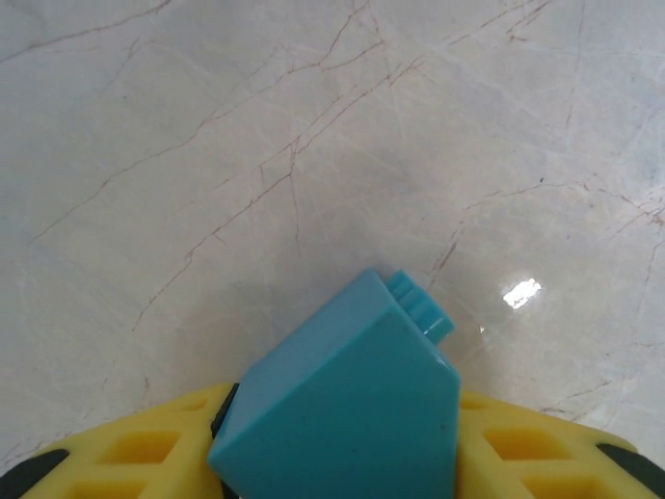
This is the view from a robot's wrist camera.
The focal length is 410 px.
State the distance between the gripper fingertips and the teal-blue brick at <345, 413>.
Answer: 0.031 m.
